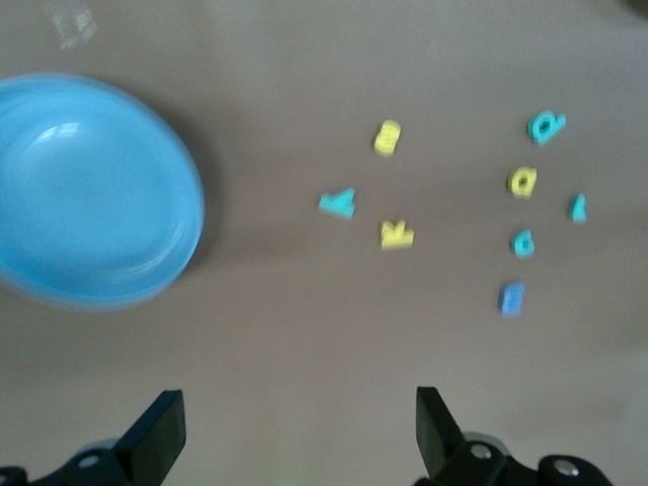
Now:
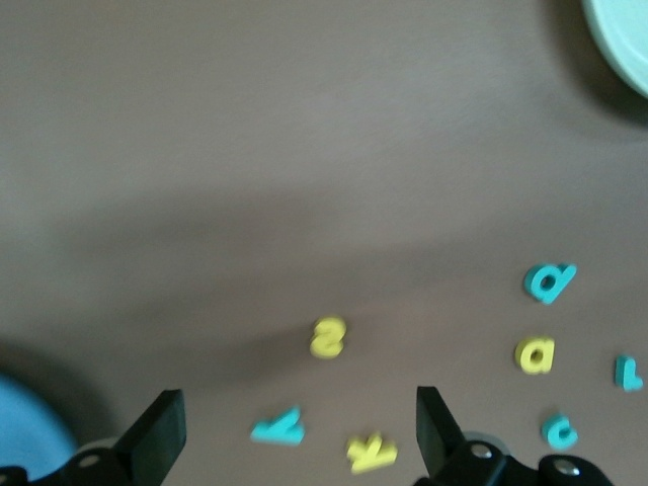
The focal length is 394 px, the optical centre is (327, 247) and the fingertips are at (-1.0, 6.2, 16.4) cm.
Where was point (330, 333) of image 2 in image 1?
[389, 133]
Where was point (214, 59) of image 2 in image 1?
out of view
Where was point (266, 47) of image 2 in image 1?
out of view
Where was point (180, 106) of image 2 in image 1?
out of view
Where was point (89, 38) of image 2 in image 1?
out of view
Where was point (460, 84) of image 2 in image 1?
out of view
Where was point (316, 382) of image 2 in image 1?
[371, 171]
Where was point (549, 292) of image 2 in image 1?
[543, 134]
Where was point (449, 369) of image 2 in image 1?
[462, 181]
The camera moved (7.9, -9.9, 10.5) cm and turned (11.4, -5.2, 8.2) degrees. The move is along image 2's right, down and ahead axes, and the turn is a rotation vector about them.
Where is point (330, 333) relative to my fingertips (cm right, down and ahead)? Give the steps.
Same point in image 1: (389, 133)
Lens distortion: small
Without the rotation = (389, 133) rotated by (-11.4, 5.2, -8.2) degrees = (412, 203)
Disparity in y = 203 - 333 = -130 px
Pixels from centre = 203 - 247 = -44 px
Depth = (focal length * move down - pixels from centre * move ahead) / disparity = (394 * (-9.9) - (-44) * 10.5) / (-130) = (-3900.6 - (-462)) / (-130) = -3438.6 / (-130) = 26.5 cm
Right of the camera = (x - centre x) * depth / focal length = (330 - 327) * 26.5 / 394 = 0.2 cm
Down from the camera = (y - centre y) * depth / focal length = (333 - 247) * 26.5 / 394 = 5.8 cm
From the fingertips = (right, down, depth) - fingertips = (0.2, 5.8, 26.5) - (-1.0, 6.2, 16.4) = (1.2, -0.4, 10.1) cm
Between the fingers? no
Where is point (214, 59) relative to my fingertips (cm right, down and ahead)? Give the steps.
Same point in image 1: out of view, so can't triangulate
Estimated depth: about 22.3 cm
Right of the camera: about -6.5 cm
Down from the camera: about -10.8 cm
From the fingertips = (right, down, depth) - fingertips = (-6.5, -10.8, 22.3) - (-1.0, 6.2, 16.4) = (-5.5, -17.0, 5.9) cm
Between the fingers? no
